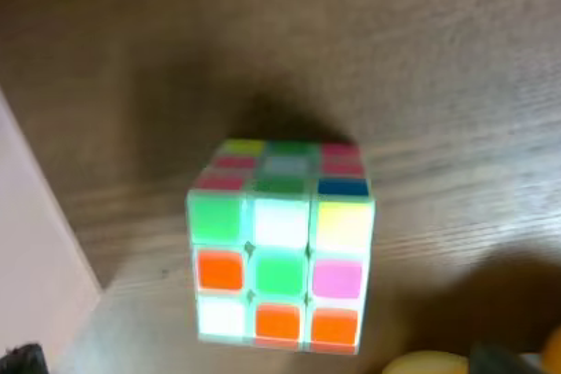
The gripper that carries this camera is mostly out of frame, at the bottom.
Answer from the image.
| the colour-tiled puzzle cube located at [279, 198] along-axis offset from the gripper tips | 5 centimetres. |
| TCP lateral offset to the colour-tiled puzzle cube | 1 centimetre right. |
